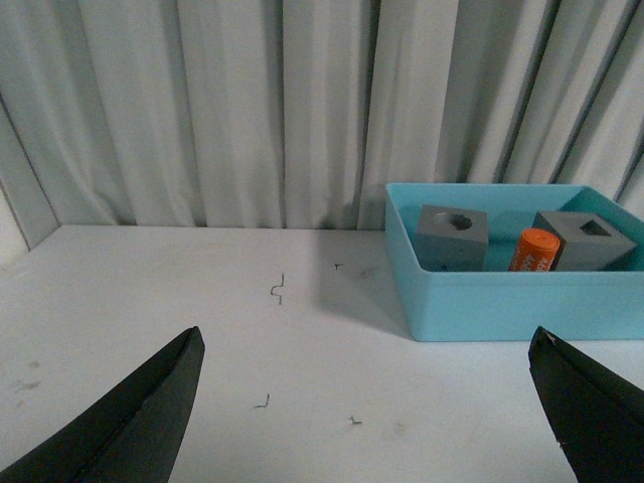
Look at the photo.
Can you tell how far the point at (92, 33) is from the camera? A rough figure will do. Looks like 20 in.
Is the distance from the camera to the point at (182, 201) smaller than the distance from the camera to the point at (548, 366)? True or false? False
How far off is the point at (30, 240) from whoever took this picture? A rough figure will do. Close to 24 in.
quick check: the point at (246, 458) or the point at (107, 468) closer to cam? The point at (107, 468) is nearer.
